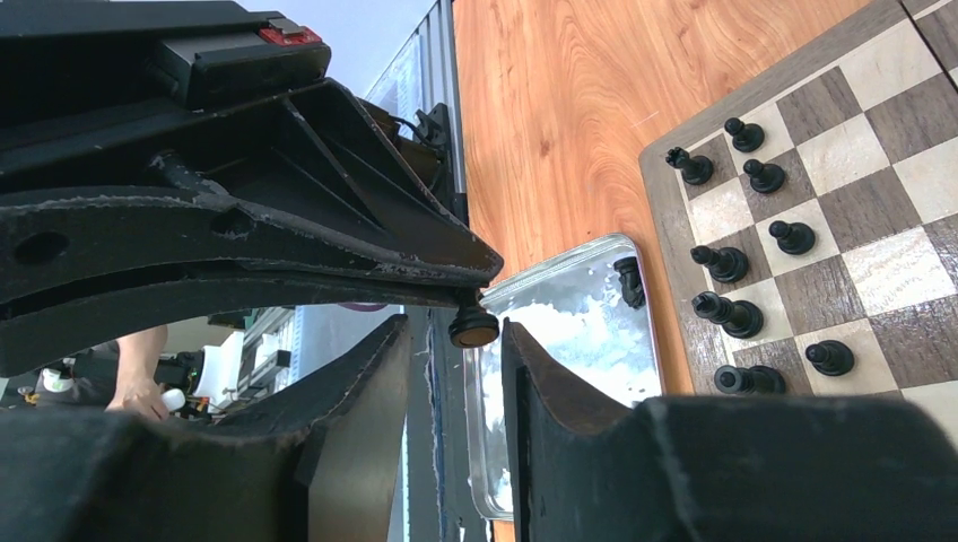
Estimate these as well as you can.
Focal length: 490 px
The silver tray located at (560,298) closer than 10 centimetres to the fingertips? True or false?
false
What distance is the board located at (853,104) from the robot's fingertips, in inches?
8.8
